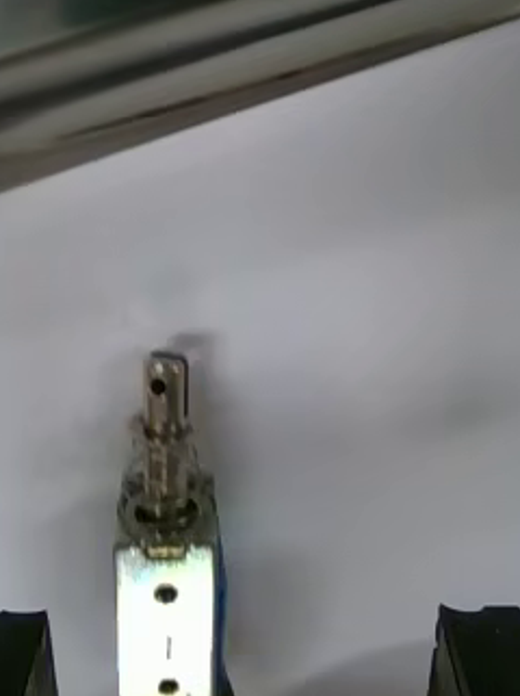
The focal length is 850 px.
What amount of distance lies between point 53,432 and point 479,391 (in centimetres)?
6.0

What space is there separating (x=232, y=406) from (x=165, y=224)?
2.8 centimetres

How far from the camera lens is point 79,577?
12.9cm

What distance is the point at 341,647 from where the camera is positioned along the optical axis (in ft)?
0.459

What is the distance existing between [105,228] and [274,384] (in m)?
0.032

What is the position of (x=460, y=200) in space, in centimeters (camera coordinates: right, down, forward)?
(2.6, -1.9, 11.0)

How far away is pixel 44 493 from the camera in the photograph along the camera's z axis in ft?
0.401

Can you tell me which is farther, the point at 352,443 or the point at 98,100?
the point at 352,443

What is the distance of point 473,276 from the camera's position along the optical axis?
115 millimetres

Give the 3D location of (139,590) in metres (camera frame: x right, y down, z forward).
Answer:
(-0.015, 0.030, 0.113)

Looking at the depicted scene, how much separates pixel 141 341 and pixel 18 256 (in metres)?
0.020

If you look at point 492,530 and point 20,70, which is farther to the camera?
point 492,530

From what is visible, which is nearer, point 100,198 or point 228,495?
point 100,198

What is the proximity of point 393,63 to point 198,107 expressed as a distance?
0.97 inches

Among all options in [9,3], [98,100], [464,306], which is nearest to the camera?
[9,3]

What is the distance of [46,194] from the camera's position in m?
0.104

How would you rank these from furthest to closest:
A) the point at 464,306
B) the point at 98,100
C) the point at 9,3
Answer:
1. the point at 464,306
2. the point at 98,100
3. the point at 9,3

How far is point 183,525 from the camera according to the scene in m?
0.113

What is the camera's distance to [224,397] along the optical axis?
0.390 ft

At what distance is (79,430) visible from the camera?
0.119m

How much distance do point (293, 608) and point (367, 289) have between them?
5.3 centimetres

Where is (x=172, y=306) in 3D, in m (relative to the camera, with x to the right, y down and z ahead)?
(-0.012, -0.006, 0.112)

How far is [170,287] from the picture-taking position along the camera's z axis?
0.111 meters
